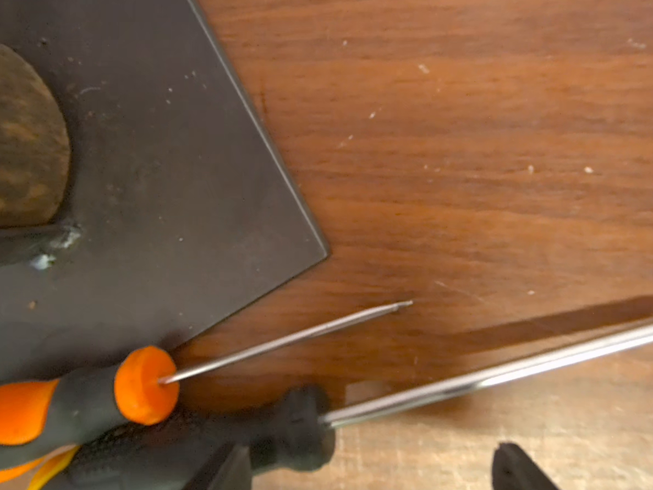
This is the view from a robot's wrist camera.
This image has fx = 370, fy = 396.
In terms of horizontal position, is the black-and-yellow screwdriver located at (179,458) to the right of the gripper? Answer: no
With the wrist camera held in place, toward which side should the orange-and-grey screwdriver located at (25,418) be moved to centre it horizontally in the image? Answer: right
